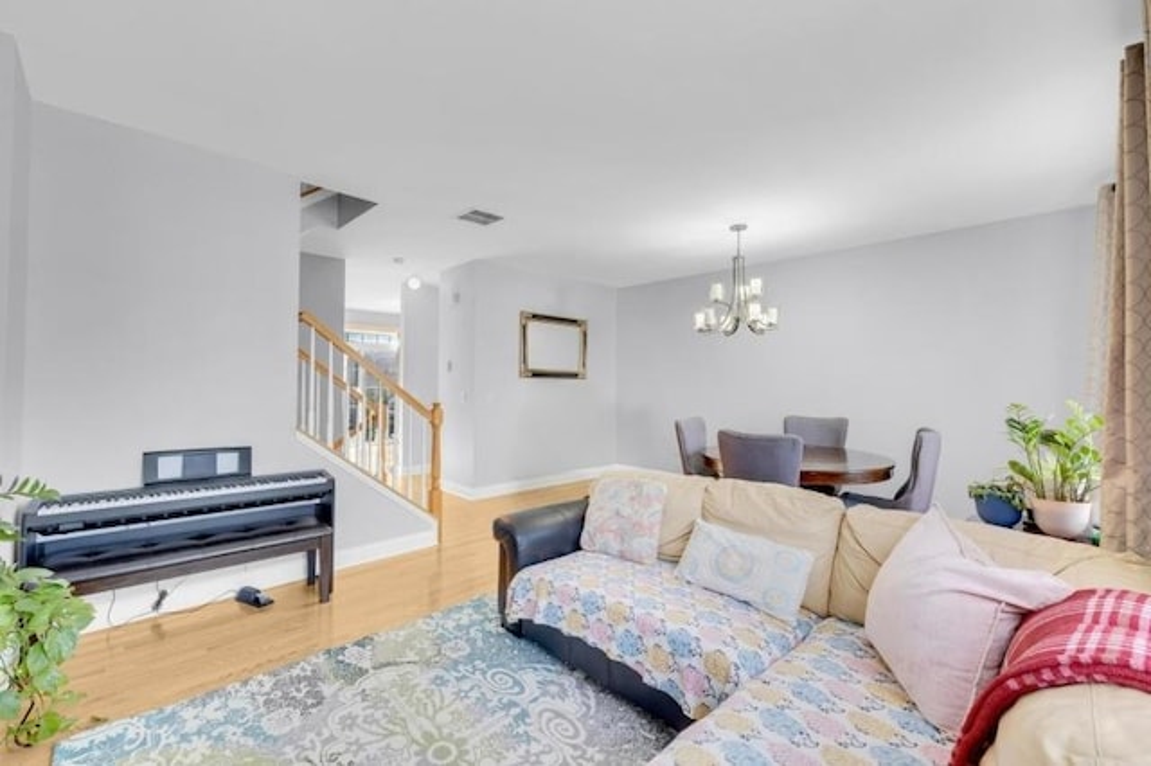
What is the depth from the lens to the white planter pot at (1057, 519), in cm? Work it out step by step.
Opposite edges: (1029, 507), (1092, 511)
True size across the view ≈ 22.3 cm
Size in pixels = √((1092 - 1029)² + (511 - 507)²) = 63 px
Focal length ≈ 490 px
Depth = focal length · true size / size in pixels = 490 · 22.3 / 63 = 173.4 cm
